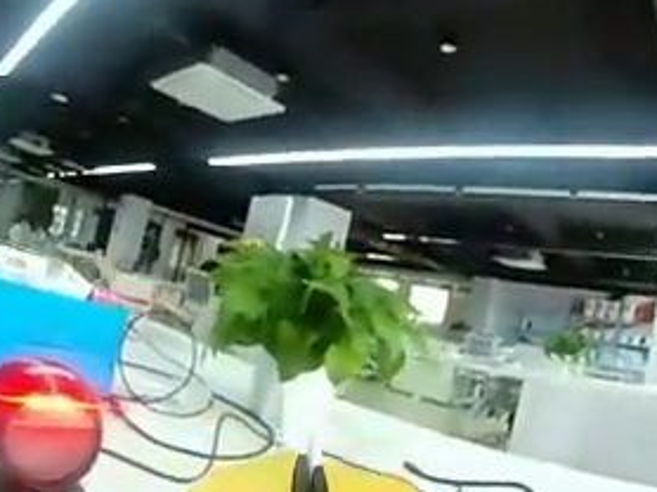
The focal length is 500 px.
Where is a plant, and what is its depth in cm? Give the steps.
Location: (301, 303)
Edge pixels: (219, 306), (415, 314)
Size in pixels = √((415 − 219)² + (314 − 306)²) = 196 px
True size ≈ 30.6 cm
Distance from the camera = focal length × true size ÷ size in pixels = 500 × 30.6 ÷ 196 = 78.1 cm
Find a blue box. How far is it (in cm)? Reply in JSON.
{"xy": [8, 320], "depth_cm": 51.7}
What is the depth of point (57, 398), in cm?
27.1
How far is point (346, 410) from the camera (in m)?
0.996
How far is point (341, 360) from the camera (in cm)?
70.5
